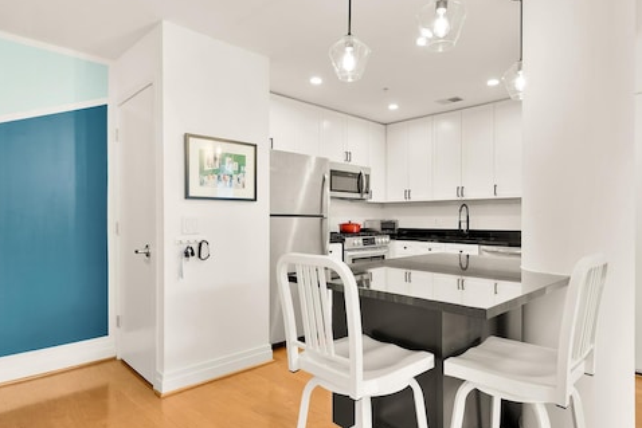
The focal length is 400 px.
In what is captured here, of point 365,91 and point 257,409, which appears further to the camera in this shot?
point 365,91

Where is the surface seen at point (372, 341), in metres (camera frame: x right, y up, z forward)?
(0.22, -0.52, 1.63)

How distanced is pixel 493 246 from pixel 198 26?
3398 mm

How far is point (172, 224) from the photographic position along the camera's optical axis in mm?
2869

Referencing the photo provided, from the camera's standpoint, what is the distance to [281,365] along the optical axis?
3253mm

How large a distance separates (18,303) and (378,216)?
4.11m

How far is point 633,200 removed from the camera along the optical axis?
5.32 ft

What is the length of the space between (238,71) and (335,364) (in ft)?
8.42

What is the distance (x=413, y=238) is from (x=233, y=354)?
2.71 metres

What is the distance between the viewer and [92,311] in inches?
136

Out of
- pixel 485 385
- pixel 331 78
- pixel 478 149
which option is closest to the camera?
pixel 485 385

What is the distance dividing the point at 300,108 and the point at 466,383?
379 cm

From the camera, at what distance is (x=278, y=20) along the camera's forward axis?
2815mm

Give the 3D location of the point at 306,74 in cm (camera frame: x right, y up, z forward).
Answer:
(-11, 129, 380)

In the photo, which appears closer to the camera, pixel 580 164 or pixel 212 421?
pixel 580 164

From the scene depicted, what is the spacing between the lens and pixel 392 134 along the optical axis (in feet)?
18.2

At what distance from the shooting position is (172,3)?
2.64 meters

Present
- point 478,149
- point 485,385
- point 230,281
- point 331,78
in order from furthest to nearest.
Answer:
point 478,149 → point 331,78 → point 230,281 → point 485,385

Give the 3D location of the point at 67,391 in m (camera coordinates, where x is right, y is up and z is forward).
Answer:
(-1.70, -1.21, 2.89)

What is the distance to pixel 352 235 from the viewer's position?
4.66m

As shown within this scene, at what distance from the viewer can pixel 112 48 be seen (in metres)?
3.34

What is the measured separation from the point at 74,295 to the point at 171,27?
2.18 meters

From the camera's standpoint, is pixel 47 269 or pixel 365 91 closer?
pixel 47 269
